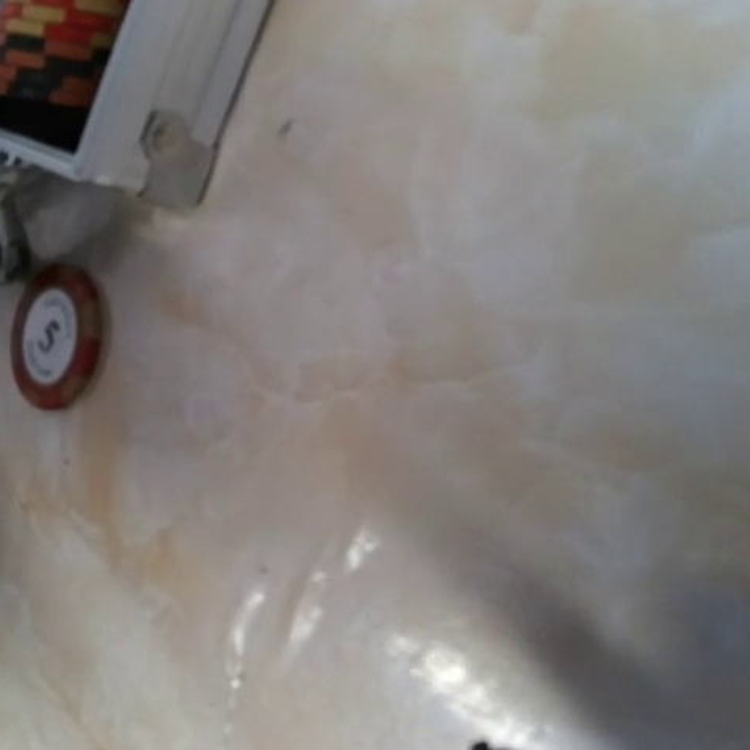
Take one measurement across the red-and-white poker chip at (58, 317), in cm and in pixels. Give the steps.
Real size ≈ 3.9 cm
Edge pixels: (50, 410), (64, 266)
Size in pixels = √((64 − 50)² + (410 − 266)²) = 145 px
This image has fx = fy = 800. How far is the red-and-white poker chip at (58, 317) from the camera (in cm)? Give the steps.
Distance from the camera = focal length × real size / size in pixels = 800 × 3.9 / 145 = 21.5 cm
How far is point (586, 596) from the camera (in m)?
0.115
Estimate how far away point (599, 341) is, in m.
0.117
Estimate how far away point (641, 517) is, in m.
0.111
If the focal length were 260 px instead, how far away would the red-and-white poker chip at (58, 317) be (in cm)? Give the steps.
Distance from the camera = focal length × real size / size in pixels = 260 × 3.9 / 145 = 7.0 cm
